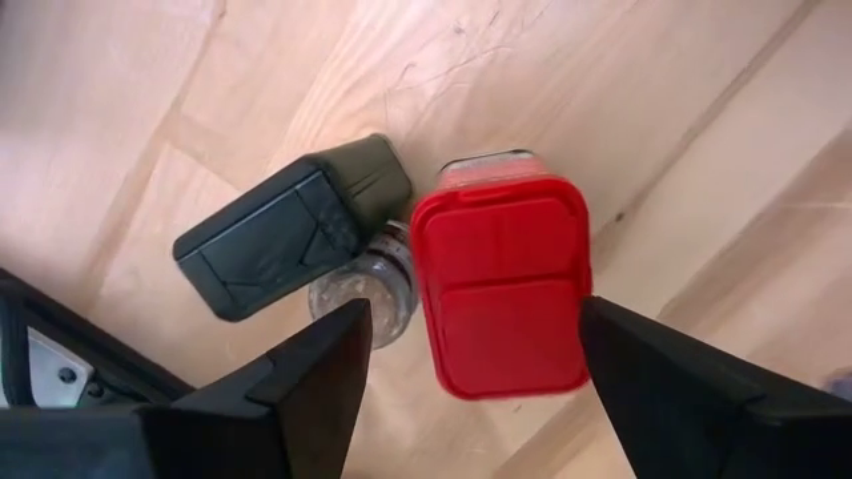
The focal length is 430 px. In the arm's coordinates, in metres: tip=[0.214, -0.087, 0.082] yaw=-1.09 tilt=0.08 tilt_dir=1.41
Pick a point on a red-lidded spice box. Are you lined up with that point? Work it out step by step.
Red-lidded spice box: pixel (503, 288)
Spot straight below the gripper: (468, 301)
Offset right in the picture ≈ 0.009 m
Offset up in the picture ≈ 0.004 m
Picture right, in the arm's axes = (cos(yaw), sin(yaw)) = (cos(-1.09), sin(-1.09)) = (0.462, -0.887)
Picture up, in the arm's axes = (-sin(yaw), cos(yaw)) = (0.887, 0.462)
Move = offset right * picture right + offset up * picture up = 0.009 * (0.462, -0.887) + 0.004 * (0.887, 0.462) = (0.008, -0.006) m
Goal = tip + move = (0.214, -0.087) + (0.008, -0.006) = (0.222, -0.093) m
Length of the move = sqrt(0.008^2 + (-0.006)^2) = 0.010 m
Lined up (within 0.02 m)? 0.010 < 0.02, so yes
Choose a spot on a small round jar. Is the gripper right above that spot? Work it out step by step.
Small round jar: pixel (373, 288)
Spot straight below the gripper: (468, 301)
Offset right in the picture ≈ -0.033 m
Offset up in the picture ≈ -0.009 m, after correcting for the viewing angle (in raw pixels, the point is above the landing spot)
Picture right, in the arm's axes = (cos(yaw), sin(yaw)) = (cos(-1.09), sin(-1.09)) = (0.462, -0.887)
Picture up, in the arm's axes = (-sin(yaw), cos(yaw)) = (0.887, 0.462)
Move = offset right * picture right + offset up * picture up = -0.033 * (0.462, -0.887) + (-0.009) * (0.887, 0.462) = (-0.023, 0.025) m
Goal = tip + move = (0.214, -0.087) + (-0.023, 0.025) = (0.191, -0.062) m
Length of the move = sqrt((-0.023)^2 + 0.025^2) = 0.034 m
Lined up (within 0.02 m)? 0.034 >= 0.02, so no
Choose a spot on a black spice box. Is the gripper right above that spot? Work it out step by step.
Black spice box: pixel (288, 240)
Spot straight below the gripper: (468, 301)
Offset right in the picture ≈ -0.050 m
Offset up in the picture ≈ 0.016 m
Picture right, in the arm's axes = (cos(yaw), sin(yaw)) = (cos(-1.09), sin(-1.09)) = (0.462, -0.887)
Picture up, in the arm's axes = (-sin(yaw), cos(yaw)) = (0.887, 0.462)
Move = offset right * picture right + offset up * picture up = -0.050 * (0.462, -0.887) + 0.016 * (0.887, 0.462) = (-0.009, 0.052) m
Goal = tip + move = (0.214, -0.087) + (-0.009, 0.052) = (0.205, -0.035) m
Length of the move = sqrt((-0.009)^2 + 0.052^2) = 0.053 m
Lined up (within 0.02 m)? 0.053 >= 0.02, so no
